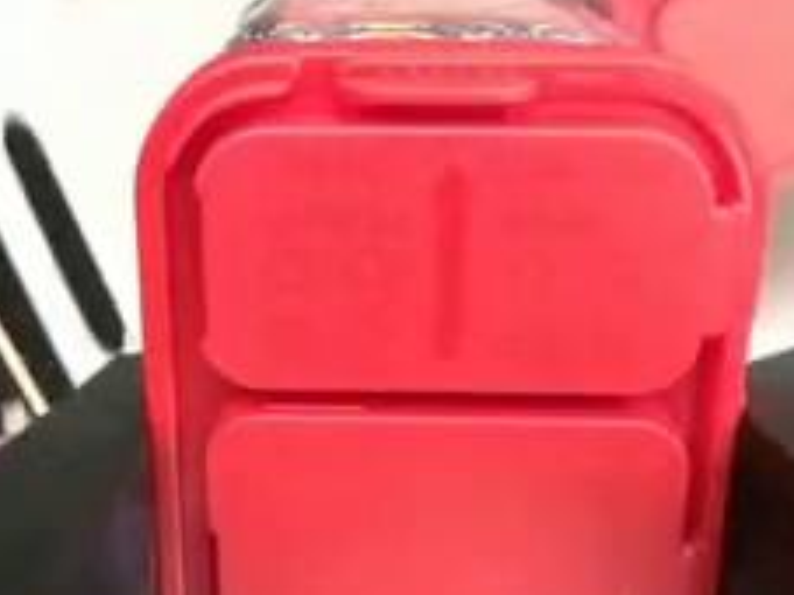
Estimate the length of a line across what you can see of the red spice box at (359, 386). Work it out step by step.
True span ≈ 4.7 cm
Edge pixels: (145, 386), (743, 386)
Apparent span = 743 − 145 = 598 px
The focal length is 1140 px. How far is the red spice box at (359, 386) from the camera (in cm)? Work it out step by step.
Distance = focal length × true span ÷ apparent span = 1140 × 4.7 ÷ 598 = 9.0 cm
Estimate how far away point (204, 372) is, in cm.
9.0
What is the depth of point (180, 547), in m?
0.092
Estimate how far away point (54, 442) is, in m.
0.085
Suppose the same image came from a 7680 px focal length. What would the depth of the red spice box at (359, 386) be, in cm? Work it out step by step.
Distance = focal length × true span ÷ apparent span = 7680 × 4.7 ÷ 598 = 60.4 cm
